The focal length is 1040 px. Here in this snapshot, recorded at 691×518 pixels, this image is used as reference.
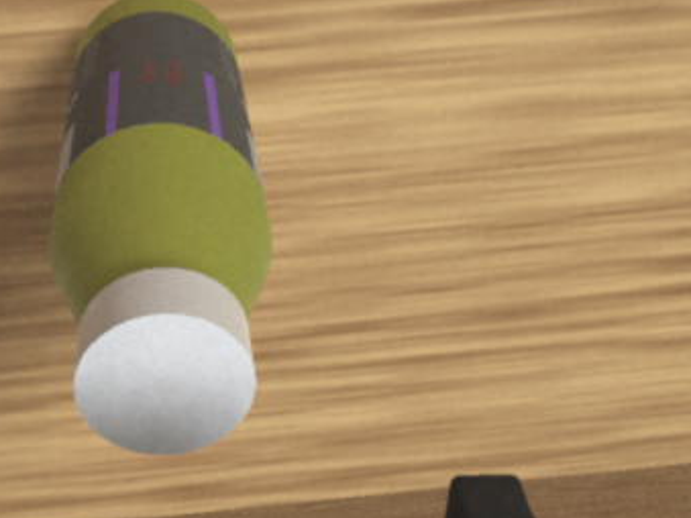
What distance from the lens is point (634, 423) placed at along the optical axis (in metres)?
0.386

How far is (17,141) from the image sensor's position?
0.285 metres

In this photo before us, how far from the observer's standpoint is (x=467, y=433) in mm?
376

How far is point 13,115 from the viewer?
28.1 cm

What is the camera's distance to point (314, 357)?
0.346m

